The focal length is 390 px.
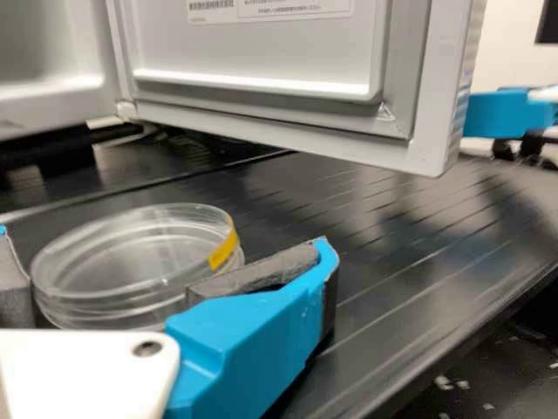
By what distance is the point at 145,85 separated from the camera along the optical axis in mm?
369

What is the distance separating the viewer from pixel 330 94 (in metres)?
0.23

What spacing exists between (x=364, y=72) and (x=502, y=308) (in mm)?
138

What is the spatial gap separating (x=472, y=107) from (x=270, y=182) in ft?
0.52

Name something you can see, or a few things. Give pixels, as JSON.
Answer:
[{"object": "petri dish", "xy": [132, 257]}, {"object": "yellow strip", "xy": [223, 250]}]

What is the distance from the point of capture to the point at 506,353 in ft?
1.14

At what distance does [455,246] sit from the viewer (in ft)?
0.74

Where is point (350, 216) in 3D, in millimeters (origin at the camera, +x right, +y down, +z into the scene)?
(50, 7, 263)

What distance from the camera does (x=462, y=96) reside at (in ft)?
0.67

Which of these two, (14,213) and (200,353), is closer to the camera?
(200,353)

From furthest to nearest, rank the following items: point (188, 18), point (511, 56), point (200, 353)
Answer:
point (511, 56), point (188, 18), point (200, 353)

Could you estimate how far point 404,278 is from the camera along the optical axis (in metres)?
0.20

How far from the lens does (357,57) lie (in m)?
0.22

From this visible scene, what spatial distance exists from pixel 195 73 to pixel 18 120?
0.16m

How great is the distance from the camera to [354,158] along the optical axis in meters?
0.24

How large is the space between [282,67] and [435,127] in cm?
10.8

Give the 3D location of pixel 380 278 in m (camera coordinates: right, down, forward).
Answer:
(0.052, 0.036, 0.197)
